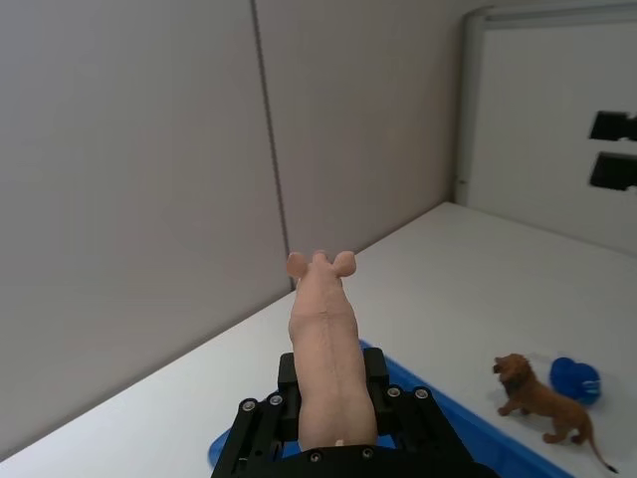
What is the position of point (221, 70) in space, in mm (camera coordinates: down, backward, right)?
(-175, -419, -106)

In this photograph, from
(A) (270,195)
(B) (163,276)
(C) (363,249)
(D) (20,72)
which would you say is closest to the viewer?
(D) (20,72)

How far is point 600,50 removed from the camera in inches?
21.69

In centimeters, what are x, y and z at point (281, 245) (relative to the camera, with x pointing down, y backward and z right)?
(1.7, -55.2, -5.5)

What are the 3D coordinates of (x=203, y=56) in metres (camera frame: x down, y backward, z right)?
(-0.182, -0.401, -0.120)

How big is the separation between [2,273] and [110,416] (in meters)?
0.177

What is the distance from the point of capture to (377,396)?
0.145 meters

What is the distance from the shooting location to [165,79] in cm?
38.1

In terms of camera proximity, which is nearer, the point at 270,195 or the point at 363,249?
the point at 270,195

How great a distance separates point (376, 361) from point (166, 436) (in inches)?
12.52

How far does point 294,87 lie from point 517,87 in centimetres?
40.1

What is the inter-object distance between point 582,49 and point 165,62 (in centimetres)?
57.3

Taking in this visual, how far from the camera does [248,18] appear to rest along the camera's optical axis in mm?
422

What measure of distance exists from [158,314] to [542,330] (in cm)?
46.5

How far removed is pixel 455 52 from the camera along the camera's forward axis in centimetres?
69.4

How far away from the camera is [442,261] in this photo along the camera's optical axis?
2.094 feet

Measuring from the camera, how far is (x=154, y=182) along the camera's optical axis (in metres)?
0.403

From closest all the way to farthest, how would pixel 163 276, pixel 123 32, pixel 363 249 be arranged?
pixel 123 32 → pixel 163 276 → pixel 363 249

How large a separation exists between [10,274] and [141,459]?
0.203 metres

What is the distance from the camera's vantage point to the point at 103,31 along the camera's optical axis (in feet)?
1.095

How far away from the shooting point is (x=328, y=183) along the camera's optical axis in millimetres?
581

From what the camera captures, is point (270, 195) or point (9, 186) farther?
point (270, 195)
